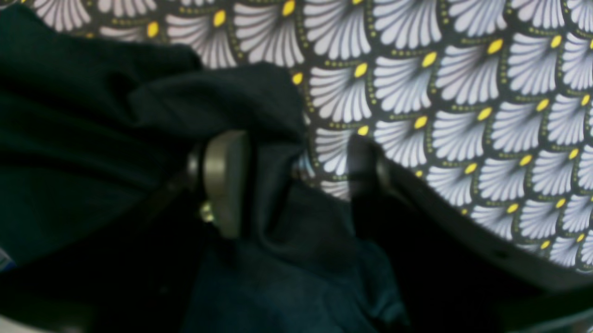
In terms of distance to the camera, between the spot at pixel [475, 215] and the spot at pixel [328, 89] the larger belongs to the spot at pixel [475, 215].
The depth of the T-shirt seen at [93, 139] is 104 millimetres.
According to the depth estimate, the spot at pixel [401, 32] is 100 millimetres from the camera.
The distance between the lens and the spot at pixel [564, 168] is 125 millimetres.
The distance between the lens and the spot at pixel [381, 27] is 99 millimetres.
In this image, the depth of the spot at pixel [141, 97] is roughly 98 millimetres.
